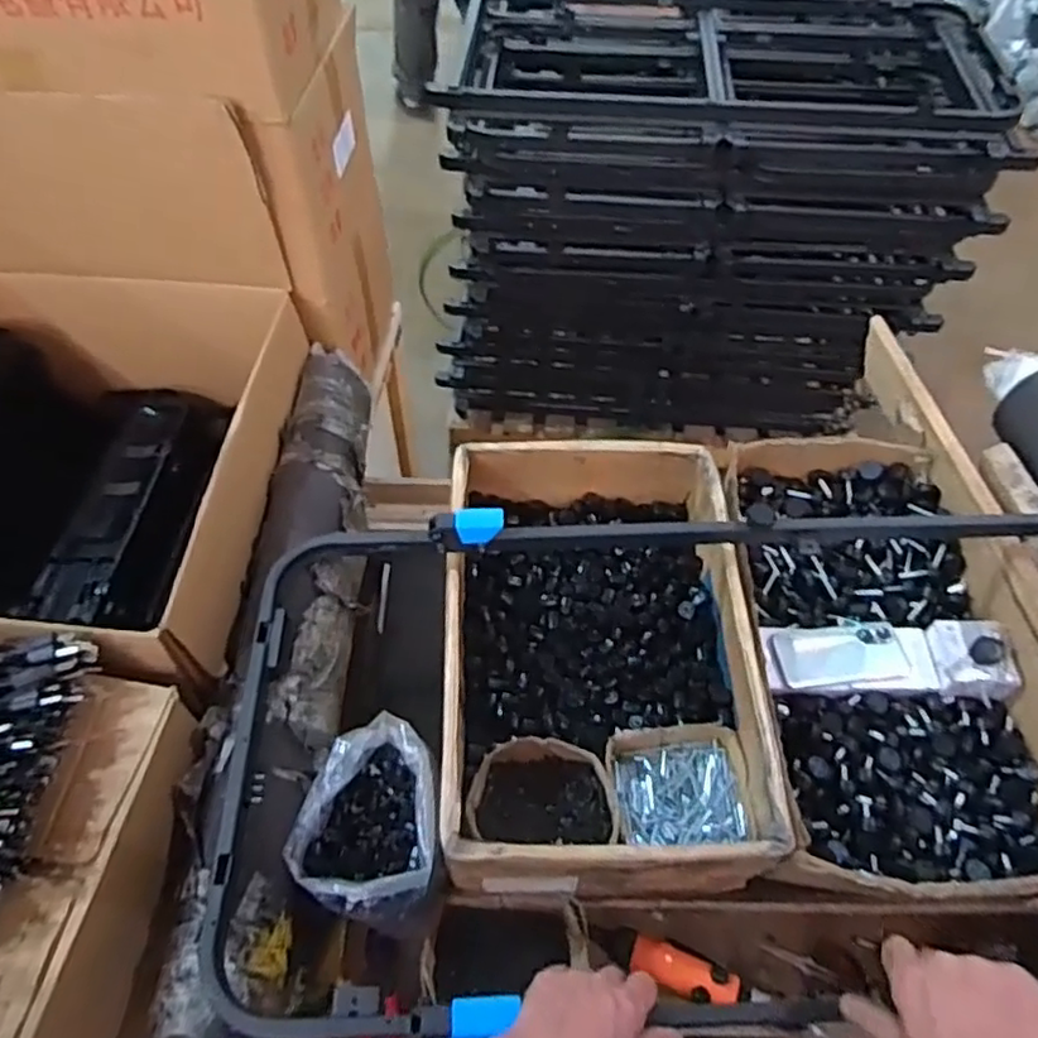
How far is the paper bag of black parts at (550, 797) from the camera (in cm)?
89.9
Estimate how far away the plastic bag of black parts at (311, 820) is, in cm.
82.9
